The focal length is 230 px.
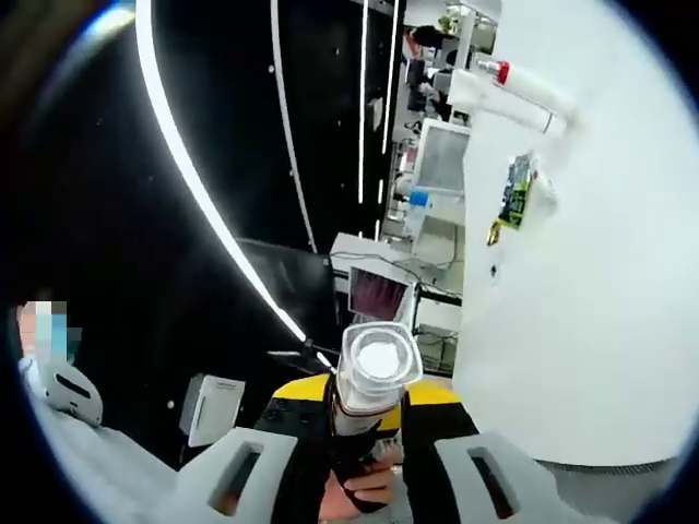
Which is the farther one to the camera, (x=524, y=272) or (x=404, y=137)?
(x=404, y=137)

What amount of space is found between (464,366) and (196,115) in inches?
101.76

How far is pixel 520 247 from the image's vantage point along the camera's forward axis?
1.102ft

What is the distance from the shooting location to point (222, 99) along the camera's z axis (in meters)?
1.464

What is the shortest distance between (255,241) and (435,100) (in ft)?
7.455

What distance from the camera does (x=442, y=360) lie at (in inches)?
107.33

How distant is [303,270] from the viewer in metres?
0.784

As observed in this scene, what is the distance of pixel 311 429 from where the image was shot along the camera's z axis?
6.0 cm

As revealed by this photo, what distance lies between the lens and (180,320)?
72.25 inches

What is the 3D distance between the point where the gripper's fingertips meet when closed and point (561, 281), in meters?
0.246

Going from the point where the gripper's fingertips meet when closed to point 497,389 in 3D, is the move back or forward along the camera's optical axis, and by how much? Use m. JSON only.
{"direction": "forward", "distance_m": 0.160}

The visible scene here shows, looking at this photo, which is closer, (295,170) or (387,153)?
(295,170)

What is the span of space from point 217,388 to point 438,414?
284.0 centimetres

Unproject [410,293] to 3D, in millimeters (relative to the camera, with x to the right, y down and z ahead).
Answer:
(164, 69, 814)

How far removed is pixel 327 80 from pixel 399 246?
332.7 cm

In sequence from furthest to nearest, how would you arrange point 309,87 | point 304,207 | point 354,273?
point 304,207
point 309,87
point 354,273

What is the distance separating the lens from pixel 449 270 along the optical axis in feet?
12.912

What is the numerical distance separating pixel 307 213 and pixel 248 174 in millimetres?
1641

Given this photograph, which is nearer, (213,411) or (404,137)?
(213,411)

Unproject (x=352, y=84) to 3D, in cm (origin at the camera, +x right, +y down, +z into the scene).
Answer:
(-24.5, -381.3, 348.2)

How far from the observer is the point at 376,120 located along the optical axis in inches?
198.51

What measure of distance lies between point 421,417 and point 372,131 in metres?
6.369

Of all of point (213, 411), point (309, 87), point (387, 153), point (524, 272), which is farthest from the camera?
point (387, 153)

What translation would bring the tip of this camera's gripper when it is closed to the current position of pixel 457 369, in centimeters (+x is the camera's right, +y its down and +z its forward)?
(21.7, 18.1, 37.6)

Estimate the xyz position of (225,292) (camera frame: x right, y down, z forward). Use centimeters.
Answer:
(-170.4, 22.2, 246.5)

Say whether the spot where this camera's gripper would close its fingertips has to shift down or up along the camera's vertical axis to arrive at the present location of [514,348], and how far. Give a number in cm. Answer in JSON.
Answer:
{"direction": "down", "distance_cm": 5.7}

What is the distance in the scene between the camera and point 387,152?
5571 millimetres
